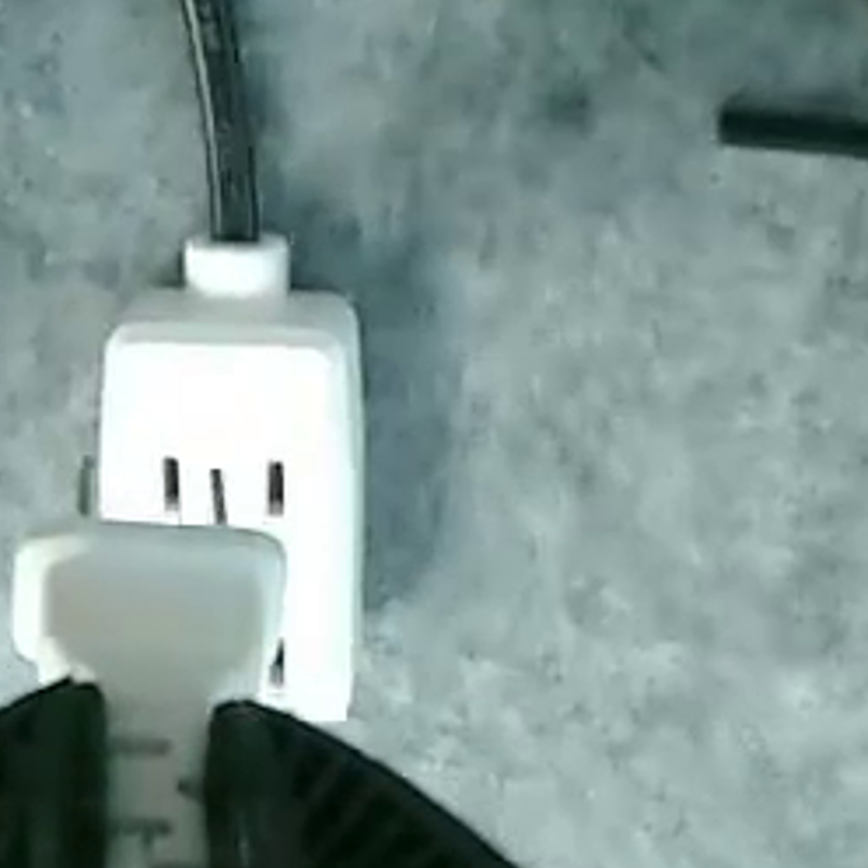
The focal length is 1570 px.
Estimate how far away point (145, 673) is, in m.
0.127
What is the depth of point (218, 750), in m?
0.120
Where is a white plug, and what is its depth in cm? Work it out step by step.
Pixel: (229, 369)
Edges: (96, 481), (362, 481)
Apparent span = 362 - 96 = 266 px
Physical span ~ 3.0 cm
Depth = focal length * physical span / apparent span = 1570 * 3.0 / 266 = 17.7 cm
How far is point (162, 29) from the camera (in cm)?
17.4
